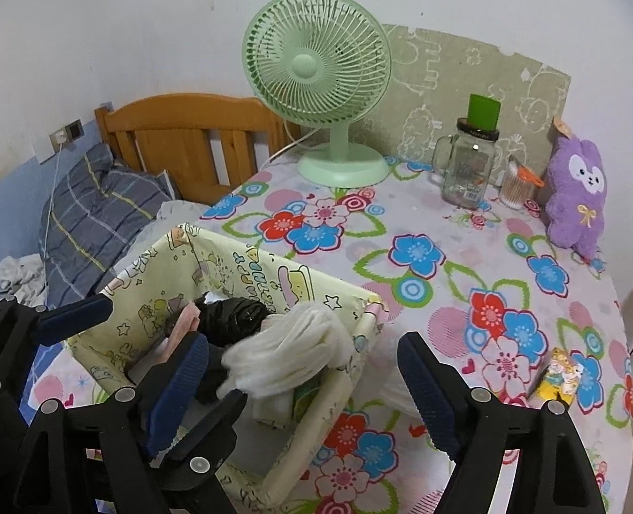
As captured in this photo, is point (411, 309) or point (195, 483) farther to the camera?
point (411, 309)

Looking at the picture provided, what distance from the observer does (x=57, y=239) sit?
2.204 ft

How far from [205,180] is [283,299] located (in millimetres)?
751

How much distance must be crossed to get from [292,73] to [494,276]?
1.240ft

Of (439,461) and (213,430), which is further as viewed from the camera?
(439,461)

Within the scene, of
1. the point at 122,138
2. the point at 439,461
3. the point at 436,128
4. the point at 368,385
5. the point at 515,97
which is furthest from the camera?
the point at 122,138

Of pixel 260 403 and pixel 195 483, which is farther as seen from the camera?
pixel 260 403

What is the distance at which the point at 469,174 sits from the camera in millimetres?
398

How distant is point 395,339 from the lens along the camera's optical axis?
27.4cm

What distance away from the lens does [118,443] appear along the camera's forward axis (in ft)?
0.157

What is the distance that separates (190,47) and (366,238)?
70.1 cm

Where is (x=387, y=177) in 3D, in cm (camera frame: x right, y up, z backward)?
(13.2, 14.8, -51.4)

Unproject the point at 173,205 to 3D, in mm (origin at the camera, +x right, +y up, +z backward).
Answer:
(-357, 129, -655)

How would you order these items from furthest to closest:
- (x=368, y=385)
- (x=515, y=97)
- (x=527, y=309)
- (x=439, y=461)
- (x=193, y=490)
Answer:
(x=515, y=97) → (x=527, y=309) → (x=368, y=385) → (x=439, y=461) → (x=193, y=490)

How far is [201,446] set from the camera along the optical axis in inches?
3.14

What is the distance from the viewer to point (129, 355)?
21.8 centimetres

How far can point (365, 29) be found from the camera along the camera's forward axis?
275 mm

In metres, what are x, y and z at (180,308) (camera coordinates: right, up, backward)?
(-0.136, -0.052, -0.264)

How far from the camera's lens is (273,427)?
202 mm

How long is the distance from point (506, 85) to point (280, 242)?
502 millimetres

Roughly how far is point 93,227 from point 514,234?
3.509 ft

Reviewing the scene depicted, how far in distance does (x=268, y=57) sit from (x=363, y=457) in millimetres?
474

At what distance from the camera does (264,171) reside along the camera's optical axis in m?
0.538
